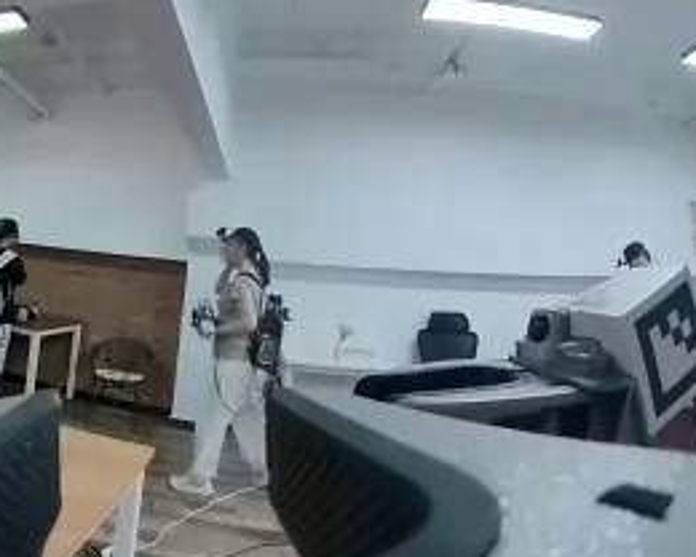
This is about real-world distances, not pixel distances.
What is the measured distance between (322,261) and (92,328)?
2.198 m

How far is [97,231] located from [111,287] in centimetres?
55.6

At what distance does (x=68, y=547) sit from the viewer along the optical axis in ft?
1.672

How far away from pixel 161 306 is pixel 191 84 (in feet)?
7.656

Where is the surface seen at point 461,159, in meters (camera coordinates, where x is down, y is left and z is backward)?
(-1.042, -1.077, -3.846)

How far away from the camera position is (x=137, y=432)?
114.04 inches

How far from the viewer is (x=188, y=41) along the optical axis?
1312 millimetres

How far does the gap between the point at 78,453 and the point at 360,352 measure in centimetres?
283.9

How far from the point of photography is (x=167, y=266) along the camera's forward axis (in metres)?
3.393

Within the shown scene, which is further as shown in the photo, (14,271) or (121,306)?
(121,306)

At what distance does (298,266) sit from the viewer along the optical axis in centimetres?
354.5

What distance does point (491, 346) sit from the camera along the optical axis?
3919 millimetres

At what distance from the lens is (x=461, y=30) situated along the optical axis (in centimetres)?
317.3

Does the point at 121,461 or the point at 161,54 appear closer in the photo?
the point at 121,461

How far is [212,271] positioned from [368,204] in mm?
1466

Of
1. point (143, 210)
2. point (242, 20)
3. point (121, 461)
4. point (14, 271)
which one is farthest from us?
point (143, 210)

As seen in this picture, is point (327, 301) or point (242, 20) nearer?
point (242, 20)

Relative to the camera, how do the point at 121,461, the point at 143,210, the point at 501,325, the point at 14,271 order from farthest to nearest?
the point at 501,325 > the point at 143,210 > the point at 14,271 > the point at 121,461

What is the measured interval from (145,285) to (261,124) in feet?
5.983

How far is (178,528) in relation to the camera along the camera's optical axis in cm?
181.9

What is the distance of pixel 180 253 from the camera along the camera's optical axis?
340.7 centimetres

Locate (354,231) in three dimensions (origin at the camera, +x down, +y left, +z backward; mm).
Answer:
(-399, -64, -3640)

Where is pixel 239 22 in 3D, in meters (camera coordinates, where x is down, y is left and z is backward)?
(-2.050, 0.727, -2.798)
